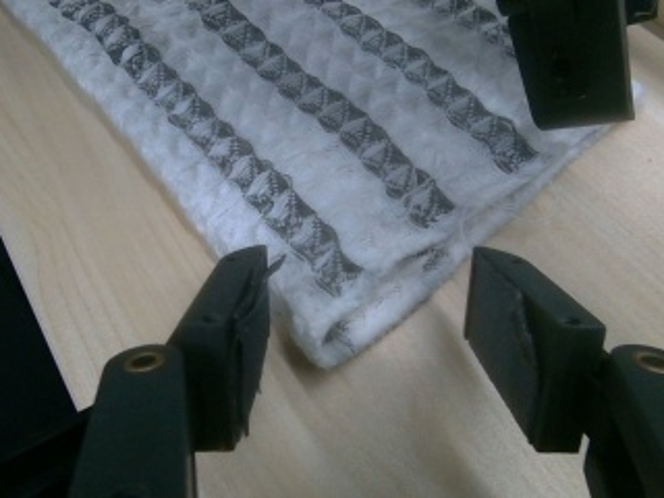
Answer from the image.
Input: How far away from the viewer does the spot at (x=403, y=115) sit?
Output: approximately 15 centimeters
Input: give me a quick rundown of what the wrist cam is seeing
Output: A folded white towel with dark patterned stripes is lying on a light wood-grain surface. Black gripper fingers come in from the left and right on either side of its near corner. Another black part is visible at the top right, and there's a dark area at the left edge.
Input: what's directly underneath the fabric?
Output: a light wood-grain surface
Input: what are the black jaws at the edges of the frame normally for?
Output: They're used to grasp and hold objects.
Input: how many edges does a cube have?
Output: 12 edges
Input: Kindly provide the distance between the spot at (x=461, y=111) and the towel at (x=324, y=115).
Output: approximately 4 centimeters
